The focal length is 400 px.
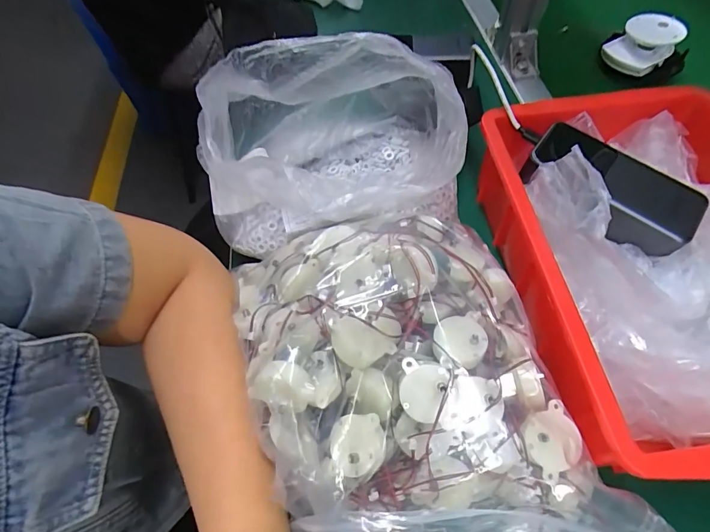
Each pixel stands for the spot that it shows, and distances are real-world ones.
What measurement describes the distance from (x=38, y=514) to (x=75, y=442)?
1.44 inches

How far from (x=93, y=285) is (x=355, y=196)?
0.173 meters

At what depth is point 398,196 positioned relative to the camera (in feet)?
0.916

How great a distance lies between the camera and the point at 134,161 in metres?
1.669

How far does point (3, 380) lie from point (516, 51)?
0.588m

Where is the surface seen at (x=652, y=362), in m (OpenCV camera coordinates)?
(0.184, 0.060, 0.249)

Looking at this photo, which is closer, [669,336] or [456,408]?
[456,408]

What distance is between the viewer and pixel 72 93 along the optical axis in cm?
149.2

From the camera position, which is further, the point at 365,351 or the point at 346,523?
the point at 365,351

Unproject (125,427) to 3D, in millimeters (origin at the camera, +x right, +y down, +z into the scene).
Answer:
(-162, 114, 283)

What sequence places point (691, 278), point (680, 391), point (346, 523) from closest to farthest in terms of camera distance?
1. point (346, 523)
2. point (680, 391)
3. point (691, 278)

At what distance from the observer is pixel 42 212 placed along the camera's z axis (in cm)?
22.8

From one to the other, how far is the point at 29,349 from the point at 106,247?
0.238ft

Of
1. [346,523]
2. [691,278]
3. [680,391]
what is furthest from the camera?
[691,278]

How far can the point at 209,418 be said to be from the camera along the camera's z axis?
0.252m

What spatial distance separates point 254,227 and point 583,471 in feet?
0.977

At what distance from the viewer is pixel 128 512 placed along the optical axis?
277mm

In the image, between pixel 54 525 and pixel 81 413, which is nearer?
pixel 54 525

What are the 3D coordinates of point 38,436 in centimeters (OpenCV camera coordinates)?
(-17.0, 9.2, 21.6)

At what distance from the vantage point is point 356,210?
0.285 m

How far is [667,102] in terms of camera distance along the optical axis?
0.342m

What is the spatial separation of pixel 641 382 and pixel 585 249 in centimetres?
9.2

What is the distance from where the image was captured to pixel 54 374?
0.734 feet
